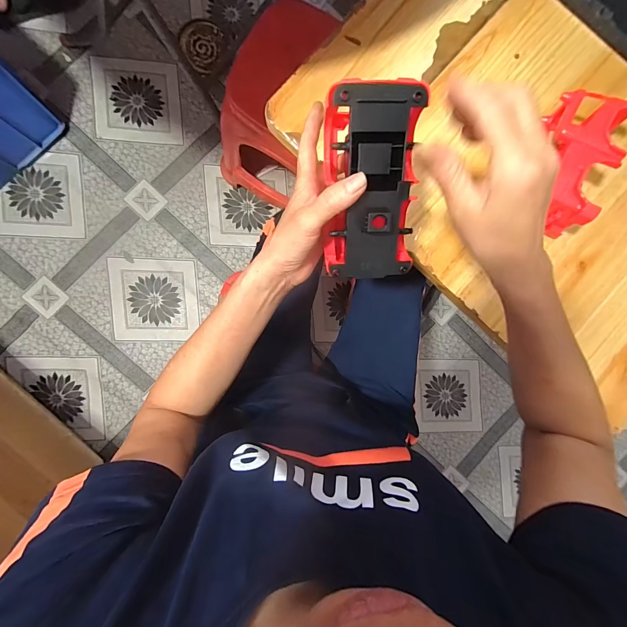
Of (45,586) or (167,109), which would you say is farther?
(167,109)

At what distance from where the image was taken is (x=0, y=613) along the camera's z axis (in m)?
0.151

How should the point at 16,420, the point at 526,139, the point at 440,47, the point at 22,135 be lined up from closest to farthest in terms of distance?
the point at 526,139 → the point at 440,47 → the point at 16,420 → the point at 22,135

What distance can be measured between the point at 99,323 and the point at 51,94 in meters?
0.617

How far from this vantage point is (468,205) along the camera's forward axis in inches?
8.83

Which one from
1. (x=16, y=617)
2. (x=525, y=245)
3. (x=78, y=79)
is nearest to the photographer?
(x=16, y=617)

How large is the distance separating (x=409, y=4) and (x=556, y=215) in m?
0.326

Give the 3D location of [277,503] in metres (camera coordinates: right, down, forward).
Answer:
(-0.024, 0.126, 0.220)

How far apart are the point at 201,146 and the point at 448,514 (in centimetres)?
100.2

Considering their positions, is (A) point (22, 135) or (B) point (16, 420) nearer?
(B) point (16, 420)

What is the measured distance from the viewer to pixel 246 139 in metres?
0.689

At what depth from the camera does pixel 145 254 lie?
90.8cm

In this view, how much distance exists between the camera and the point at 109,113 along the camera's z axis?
0.897 m

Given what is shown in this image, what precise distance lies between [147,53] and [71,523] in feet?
3.743

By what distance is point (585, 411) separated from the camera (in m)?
0.297

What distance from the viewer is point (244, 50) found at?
631 mm

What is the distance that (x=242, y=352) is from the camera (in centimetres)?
35.8

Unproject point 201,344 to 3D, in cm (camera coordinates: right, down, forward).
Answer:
(-11.4, 3.1, 33.9)

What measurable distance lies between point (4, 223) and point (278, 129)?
0.879m

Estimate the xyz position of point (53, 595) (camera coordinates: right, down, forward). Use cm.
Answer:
(-12.6, 13.7, 16.1)

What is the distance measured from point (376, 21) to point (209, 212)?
2.087ft

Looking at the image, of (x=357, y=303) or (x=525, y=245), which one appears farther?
(x=357, y=303)

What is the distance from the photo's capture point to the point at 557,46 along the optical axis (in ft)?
1.450
